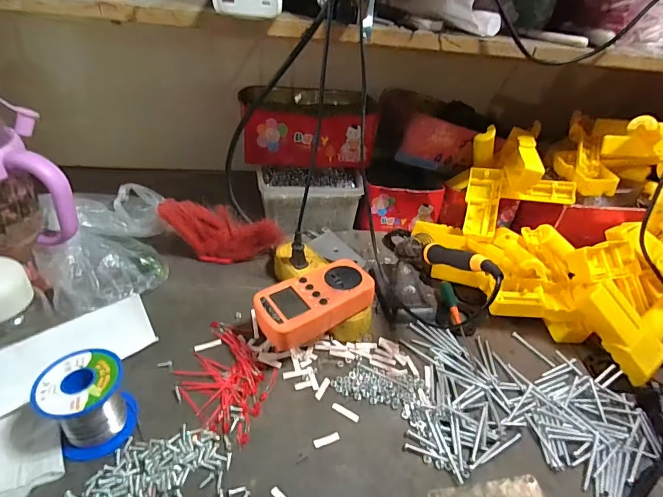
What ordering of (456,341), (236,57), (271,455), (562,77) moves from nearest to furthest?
(271,455) < (456,341) < (236,57) < (562,77)

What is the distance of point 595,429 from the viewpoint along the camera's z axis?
40.4 cm

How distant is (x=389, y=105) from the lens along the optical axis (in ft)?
2.30

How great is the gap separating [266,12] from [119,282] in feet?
1.14

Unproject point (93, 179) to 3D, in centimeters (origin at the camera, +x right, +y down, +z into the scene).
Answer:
(-42.6, -12.3, 72.2)

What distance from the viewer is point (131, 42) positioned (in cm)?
65.5

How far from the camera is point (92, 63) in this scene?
657 mm

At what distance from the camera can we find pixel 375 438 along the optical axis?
381 mm

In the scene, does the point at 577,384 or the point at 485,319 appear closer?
the point at 577,384

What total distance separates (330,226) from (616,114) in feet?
2.14

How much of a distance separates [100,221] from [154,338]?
177 millimetres

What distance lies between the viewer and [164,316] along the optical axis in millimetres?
463

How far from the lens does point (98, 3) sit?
410 millimetres

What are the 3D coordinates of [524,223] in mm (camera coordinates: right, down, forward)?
(317, -42, 666)

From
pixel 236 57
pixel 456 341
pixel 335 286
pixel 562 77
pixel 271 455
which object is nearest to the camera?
pixel 271 455

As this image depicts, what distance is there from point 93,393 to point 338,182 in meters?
0.46

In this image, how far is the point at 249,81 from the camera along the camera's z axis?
0.70m

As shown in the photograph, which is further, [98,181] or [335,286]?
[98,181]

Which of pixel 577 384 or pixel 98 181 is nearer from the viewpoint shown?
pixel 577 384

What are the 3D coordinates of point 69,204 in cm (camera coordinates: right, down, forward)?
(-27.0, -4.5, 41.7)

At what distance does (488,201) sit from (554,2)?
0.935 feet

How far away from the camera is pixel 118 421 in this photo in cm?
35.7

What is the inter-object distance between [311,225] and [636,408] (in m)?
0.46
